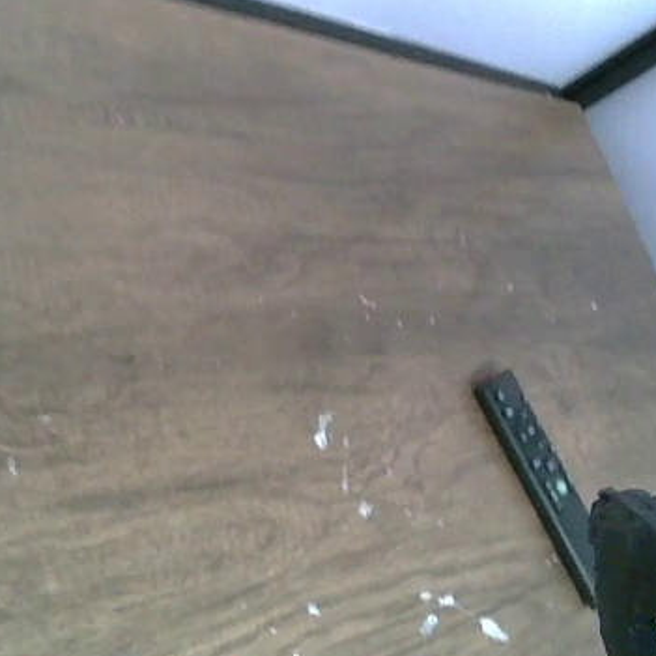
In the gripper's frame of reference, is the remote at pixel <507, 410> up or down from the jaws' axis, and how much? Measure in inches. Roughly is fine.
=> down by 8 in
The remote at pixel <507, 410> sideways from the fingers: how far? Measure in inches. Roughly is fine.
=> right by 7 in
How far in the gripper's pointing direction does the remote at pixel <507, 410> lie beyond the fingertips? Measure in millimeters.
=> 319 mm
